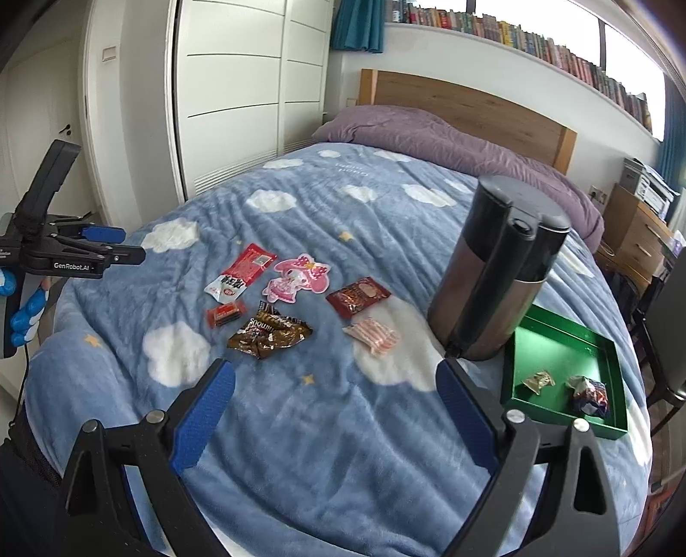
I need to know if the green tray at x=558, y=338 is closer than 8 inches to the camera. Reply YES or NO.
NO.
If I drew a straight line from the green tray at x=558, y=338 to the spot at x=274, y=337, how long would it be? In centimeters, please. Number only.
50.2
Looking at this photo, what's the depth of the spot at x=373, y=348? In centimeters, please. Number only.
34.5
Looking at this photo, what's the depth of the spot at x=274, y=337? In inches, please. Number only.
12.8
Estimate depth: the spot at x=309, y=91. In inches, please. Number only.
58.8
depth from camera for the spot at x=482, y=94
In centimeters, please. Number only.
122.9
